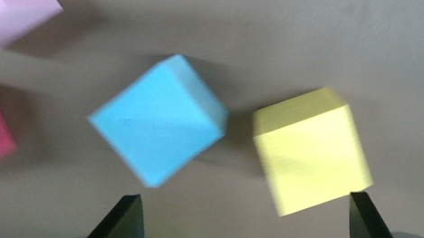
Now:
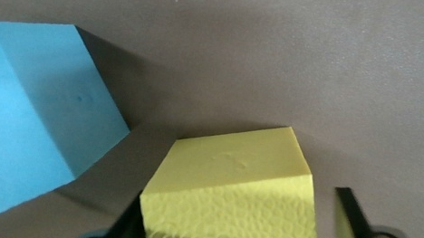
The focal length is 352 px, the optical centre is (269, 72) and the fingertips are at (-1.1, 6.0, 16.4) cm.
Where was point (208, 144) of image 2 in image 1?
[279, 107]
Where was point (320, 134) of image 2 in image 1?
[345, 87]
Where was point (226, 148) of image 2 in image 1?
[290, 107]
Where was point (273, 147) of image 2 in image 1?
[318, 100]
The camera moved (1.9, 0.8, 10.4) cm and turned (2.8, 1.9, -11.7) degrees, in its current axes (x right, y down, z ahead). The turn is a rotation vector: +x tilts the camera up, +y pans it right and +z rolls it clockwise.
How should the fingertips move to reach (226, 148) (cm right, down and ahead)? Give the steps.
Match in image 1: (290, 107)
Lens distortion: small
Corrected for the turn = (290, 107) rotated by (-2.8, -1.9, 11.7) degrees = (269, 127)
Parallax in x = 269 - 226 = 43 px
Pixels from centre = 269 - 269 = 0 px
Depth = (focal length * move right - pixels from centre * move ahead) / parallax = (352 * 1.9 - 0 * 10.4) / 43 = (668.8 - 0) / 43 = 668.8 / 43 = 15.6 cm
Right of the camera = (x - centre x) * depth / focal length = (226 - 269) * 15.6 / 352 = -1.9 cm
Down from the camera = (y - centre y) * depth / focal length = (148 - 72) * 15.6 / 352 = 3.4 cm
Offset = (right, down, depth) - fingertips = (-1.9, 3.4, 15.6) - (-1.1, 6.0, 16.4) = (-0.8, -2.6, -0.8) cm
Between the fingers? no
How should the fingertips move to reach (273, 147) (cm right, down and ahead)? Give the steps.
Match in image 1: (318, 100)
Lens distortion: small
Corrected for the turn = (318, 100) rotated by (-2.8, -1.9, 11.7) degrees = (298, 125)
Parallax in x = 298 - 273 = 25 px
Pixels from centre = 298 - 269 = 29 px
Depth = (focal length * move right - pixels from centre * move ahead) / parallax = (352 * 1.9 - 29 * 10.4) / 25 = (668.8 - 301.6) / 25 = 367.2 / 25 = 14.7 cm
Right of the camera = (x - centre x) * depth / focal length = (273 - 269) * 14.7 / 352 = 0.2 cm
Down from the camera = (y - centre y) * depth / focal length = (147 - 72) * 14.7 / 352 = 3.1 cm
Offset = (right, down, depth) - fingertips = (0.2, 3.1, 14.7) - (-1.1, 6.0, 16.4) = (1.3, -2.9, -1.7) cm
Between the fingers? no
